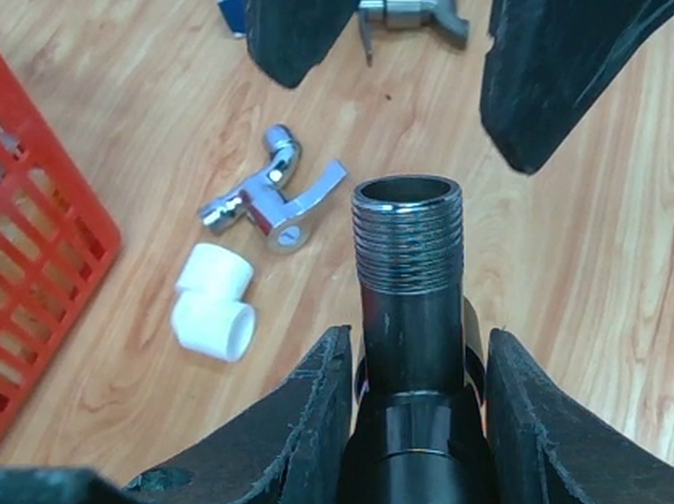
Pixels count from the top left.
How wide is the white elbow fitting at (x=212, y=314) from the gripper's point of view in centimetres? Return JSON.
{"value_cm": 4.6}
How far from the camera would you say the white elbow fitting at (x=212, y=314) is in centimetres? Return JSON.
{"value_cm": 38.6}
